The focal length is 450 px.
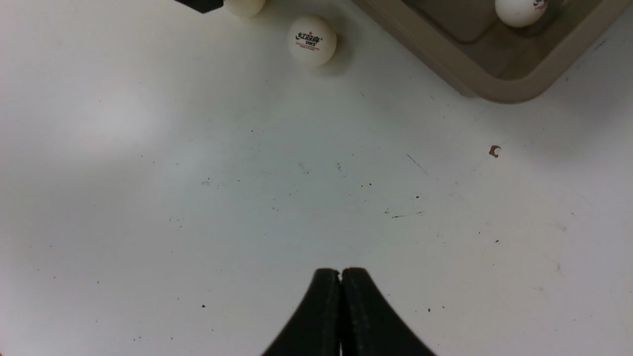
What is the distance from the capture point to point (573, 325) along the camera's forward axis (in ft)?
1.12

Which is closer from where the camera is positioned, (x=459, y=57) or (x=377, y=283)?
(x=459, y=57)

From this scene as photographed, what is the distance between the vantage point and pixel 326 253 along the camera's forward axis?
14.16 inches

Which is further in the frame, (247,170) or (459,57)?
(247,170)

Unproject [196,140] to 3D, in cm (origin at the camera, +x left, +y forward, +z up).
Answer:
(11.0, 38.1, 3.9)

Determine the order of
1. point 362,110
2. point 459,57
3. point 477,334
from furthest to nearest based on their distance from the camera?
1. point 362,110
2. point 477,334
3. point 459,57

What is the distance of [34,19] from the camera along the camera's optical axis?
0.41 metres

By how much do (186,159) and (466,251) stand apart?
9.49 inches

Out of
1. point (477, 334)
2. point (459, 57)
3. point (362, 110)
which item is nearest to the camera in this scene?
point (459, 57)

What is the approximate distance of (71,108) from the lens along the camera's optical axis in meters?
0.39

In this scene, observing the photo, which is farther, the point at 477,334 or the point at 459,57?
the point at 477,334

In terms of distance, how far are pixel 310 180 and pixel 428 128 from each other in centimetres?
10.7

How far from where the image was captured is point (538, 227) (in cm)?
35.6

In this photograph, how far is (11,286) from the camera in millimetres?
368

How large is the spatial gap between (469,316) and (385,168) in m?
0.13

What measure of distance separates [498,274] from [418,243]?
2.59 inches

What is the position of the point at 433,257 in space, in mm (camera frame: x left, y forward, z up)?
(-85, 355, -56)

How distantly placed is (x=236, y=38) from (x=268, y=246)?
0.605 feet

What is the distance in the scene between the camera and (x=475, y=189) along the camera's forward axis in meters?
0.36

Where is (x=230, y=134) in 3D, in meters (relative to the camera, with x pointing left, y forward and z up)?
(0.081, 0.380, 0.044)

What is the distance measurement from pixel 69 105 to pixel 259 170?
178 millimetres

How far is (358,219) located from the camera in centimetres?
36.3

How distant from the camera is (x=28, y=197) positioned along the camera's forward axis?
0.38 m
